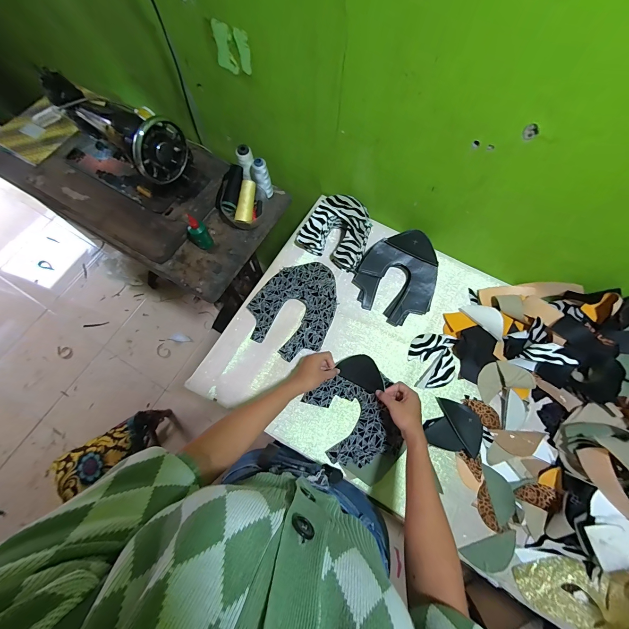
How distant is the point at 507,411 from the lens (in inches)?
23.84

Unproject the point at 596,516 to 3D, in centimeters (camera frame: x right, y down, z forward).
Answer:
(49.7, 35.5, 49.8)

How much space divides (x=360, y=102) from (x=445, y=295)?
0.462 meters

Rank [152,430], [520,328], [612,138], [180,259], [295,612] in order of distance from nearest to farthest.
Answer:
[295,612], [612,138], [520,328], [180,259], [152,430]

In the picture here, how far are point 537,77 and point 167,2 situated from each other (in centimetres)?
70.3

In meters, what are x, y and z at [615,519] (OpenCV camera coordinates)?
(0.518, 0.353, 0.486)

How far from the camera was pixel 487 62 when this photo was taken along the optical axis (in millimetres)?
394

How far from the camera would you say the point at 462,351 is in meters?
0.644

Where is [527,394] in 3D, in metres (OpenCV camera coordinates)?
(0.460, 0.173, 0.611)

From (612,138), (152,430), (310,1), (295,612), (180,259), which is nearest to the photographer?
(295,612)

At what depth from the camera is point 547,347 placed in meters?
0.602

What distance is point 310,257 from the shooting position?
74.2 centimetres

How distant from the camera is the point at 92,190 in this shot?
2.600 feet

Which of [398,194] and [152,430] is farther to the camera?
[152,430]

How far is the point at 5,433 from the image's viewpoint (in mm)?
1240

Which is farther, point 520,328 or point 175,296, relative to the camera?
point 175,296

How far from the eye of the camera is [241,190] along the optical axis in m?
0.731

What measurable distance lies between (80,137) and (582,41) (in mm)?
1133

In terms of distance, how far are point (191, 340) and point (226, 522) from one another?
1.315 metres

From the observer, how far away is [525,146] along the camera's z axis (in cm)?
44.8

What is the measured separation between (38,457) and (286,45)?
1750 mm

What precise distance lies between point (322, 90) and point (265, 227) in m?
0.342

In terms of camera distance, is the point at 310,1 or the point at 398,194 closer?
the point at 310,1
